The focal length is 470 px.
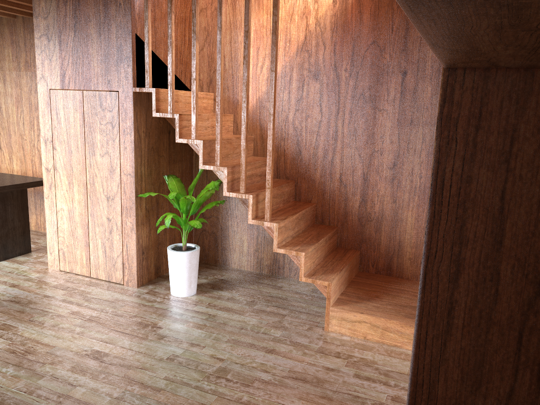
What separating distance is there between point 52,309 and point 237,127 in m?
2.06

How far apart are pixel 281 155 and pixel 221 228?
36.1 inches

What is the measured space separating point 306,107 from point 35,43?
2.26m

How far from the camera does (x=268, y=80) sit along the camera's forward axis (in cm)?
394

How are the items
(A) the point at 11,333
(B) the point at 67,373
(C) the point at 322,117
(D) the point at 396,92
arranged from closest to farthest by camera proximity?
(B) the point at 67,373, (A) the point at 11,333, (D) the point at 396,92, (C) the point at 322,117

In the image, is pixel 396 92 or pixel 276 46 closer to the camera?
pixel 276 46

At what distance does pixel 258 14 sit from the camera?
3.88m

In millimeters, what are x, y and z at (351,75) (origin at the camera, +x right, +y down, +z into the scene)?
(579, -1016, 3668)

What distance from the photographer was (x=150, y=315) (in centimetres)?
333

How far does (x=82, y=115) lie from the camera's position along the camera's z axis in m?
3.73

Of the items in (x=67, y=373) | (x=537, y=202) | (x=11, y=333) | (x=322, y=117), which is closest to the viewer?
(x=537, y=202)

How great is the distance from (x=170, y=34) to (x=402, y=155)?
1.94m

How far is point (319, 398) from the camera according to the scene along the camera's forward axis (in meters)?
2.45

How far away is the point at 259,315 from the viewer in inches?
134

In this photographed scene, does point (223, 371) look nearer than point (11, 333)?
Yes

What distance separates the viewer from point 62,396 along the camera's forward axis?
239 cm

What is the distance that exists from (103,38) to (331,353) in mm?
2799

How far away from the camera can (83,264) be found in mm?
4008

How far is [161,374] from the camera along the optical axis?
262cm

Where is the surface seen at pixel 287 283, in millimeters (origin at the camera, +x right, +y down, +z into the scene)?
(82, 679, 4056)

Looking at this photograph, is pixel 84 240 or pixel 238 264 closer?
pixel 84 240

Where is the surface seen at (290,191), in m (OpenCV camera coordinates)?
(0.11, -0.12, 3.93)

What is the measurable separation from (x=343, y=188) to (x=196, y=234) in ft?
5.03
